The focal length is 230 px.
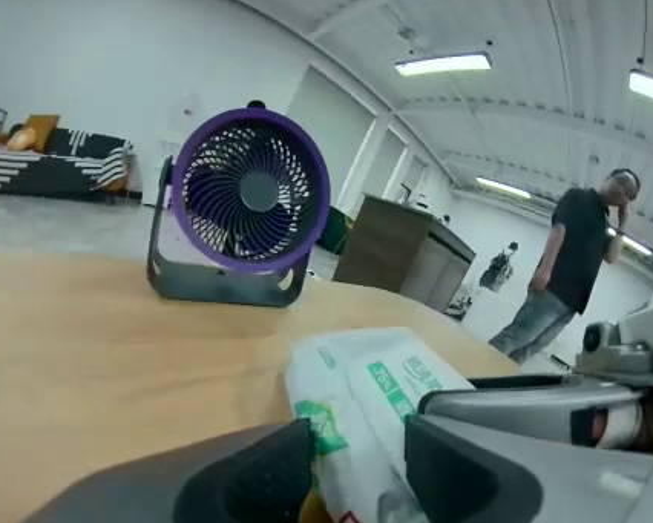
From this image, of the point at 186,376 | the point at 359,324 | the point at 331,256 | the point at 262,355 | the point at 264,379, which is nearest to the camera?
the point at 186,376

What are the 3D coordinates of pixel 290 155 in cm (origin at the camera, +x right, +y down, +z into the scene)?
(-3.7, -10.6, 22.8)

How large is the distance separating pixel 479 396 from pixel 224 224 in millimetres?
232

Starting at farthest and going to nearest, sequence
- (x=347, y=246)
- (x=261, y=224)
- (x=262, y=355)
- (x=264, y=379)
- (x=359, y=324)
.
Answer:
(x=347, y=246), (x=359, y=324), (x=261, y=224), (x=262, y=355), (x=264, y=379)

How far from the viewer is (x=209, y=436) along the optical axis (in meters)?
0.095

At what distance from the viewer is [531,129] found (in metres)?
2.302

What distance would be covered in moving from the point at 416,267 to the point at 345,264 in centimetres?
42.4

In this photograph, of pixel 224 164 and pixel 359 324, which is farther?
pixel 359 324

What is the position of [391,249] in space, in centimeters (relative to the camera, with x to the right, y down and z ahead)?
(31.5, -6.5, 110.6)

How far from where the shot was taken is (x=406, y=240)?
105.0 centimetres

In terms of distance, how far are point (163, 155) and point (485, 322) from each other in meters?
3.842

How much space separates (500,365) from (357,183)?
13.489 ft

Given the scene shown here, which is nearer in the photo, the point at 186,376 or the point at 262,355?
the point at 186,376

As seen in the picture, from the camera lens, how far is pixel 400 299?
1.788 ft

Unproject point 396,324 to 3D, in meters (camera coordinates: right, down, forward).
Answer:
(0.118, 0.105, 0.368)

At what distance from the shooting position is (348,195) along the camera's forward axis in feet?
13.695

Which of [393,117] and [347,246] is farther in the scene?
[393,117]

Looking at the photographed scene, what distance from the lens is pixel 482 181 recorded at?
13.446ft

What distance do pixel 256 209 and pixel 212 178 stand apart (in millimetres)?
47

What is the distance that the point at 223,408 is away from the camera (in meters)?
0.116

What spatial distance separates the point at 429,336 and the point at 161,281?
40.3cm

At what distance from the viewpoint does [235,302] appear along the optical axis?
240mm

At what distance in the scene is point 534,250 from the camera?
3.803 metres
